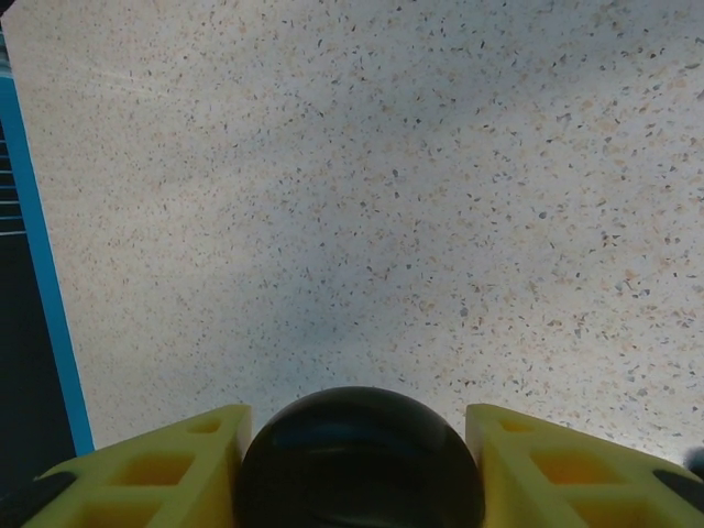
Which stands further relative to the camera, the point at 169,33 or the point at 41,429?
the point at 41,429

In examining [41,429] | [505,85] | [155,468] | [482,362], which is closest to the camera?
[155,468]

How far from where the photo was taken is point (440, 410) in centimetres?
24.4

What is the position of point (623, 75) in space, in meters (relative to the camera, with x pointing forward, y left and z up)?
(0.176, -0.112, 0.080)

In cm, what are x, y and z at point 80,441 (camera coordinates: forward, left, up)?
(52.3, 33.5, -21.3)

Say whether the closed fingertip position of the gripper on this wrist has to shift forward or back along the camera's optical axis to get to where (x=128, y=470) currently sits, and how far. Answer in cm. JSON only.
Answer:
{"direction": "back", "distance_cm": 2.4}

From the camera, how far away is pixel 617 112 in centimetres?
17.9

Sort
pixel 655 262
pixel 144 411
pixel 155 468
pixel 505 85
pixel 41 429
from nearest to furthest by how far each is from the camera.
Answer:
1. pixel 155 468
2. pixel 655 262
3. pixel 505 85
4. pixel 144 411
5. pixel 41 429

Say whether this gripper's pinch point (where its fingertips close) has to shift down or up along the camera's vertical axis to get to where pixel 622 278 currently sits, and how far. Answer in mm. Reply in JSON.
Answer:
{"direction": "up", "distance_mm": 30}

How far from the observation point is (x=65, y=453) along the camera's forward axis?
533 mm

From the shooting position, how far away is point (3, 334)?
19.47 inches

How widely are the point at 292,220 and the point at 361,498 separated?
0.726 ft

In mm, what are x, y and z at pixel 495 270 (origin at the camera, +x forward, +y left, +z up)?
(216, -71, -1)

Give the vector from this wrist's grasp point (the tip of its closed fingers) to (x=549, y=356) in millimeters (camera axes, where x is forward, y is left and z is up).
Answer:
(115, -94, -8)

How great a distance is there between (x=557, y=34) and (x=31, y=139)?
1.695 feet

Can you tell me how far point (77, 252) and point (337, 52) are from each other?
14.00 inches

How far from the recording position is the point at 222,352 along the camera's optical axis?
339 mm

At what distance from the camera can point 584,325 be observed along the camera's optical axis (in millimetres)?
198

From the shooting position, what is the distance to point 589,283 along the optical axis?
0.19 meters

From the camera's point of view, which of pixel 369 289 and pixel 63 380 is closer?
pixel 369 289

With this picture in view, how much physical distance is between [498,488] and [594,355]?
0.15 m

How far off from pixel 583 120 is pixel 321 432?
0.584 feet

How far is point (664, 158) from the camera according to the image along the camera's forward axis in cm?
17.3

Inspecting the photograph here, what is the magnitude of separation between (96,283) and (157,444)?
42.4cm

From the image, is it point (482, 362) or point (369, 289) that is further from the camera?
point (369, 289)

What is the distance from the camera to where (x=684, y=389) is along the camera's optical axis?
180 millimetres

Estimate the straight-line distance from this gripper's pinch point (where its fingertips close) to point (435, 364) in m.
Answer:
0.16
